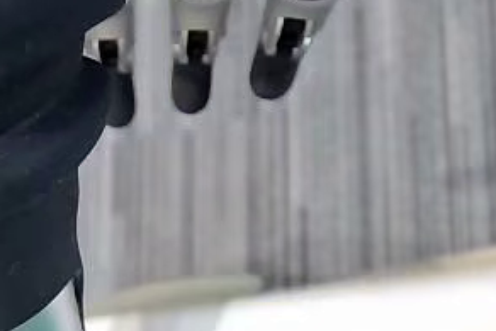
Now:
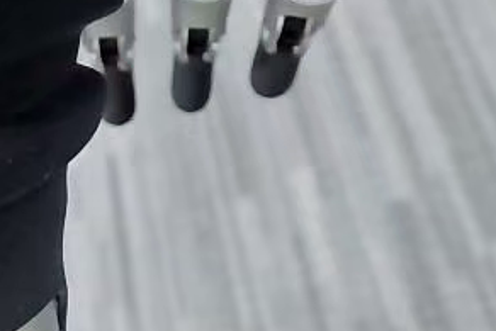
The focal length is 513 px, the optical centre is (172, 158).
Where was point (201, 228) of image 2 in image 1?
hidden
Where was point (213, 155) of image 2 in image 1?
out of view
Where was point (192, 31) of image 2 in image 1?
on the gripper
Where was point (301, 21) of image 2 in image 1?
on the gripper
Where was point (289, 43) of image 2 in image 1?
on the gripper
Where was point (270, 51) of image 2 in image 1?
on the gripper
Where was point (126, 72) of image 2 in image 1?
on the gripper
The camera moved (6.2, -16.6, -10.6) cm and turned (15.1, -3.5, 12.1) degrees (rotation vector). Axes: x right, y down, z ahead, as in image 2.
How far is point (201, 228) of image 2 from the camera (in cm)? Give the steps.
In image 1: hidden, so can't triangulate
Estimated depth ≈ 92.7 cm
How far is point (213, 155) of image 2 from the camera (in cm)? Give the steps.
In image 1: out of view, so can't triangulate
Estimated depth ≈ 94.0 cm
